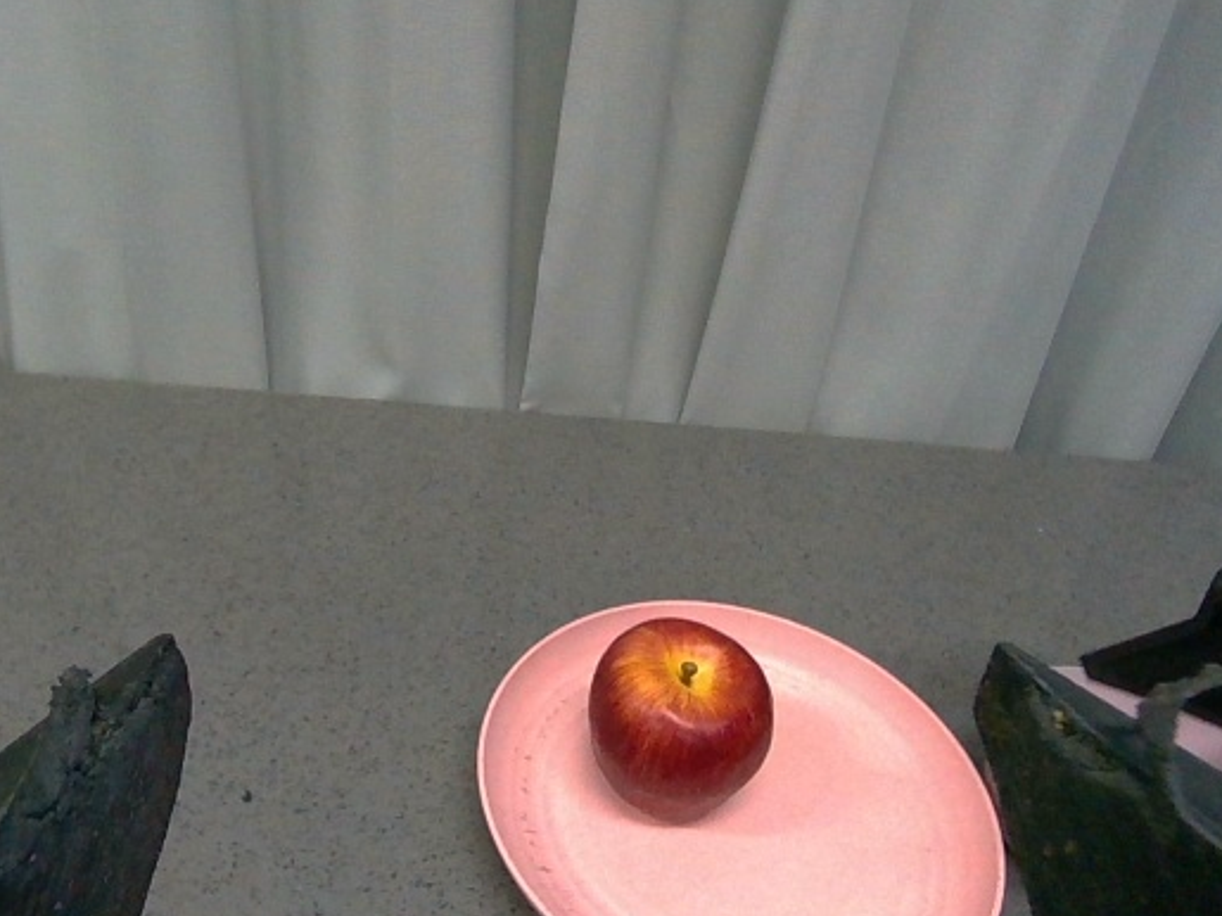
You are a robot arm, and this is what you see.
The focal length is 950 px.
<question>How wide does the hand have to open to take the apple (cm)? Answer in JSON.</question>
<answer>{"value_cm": 8}</answer>
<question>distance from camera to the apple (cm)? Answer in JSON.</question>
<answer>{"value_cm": 38}</answer>
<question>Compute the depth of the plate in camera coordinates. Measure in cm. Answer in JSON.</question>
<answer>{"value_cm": 41}</answer>
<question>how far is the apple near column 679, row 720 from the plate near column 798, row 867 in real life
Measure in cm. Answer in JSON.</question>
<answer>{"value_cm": 9}</answer>
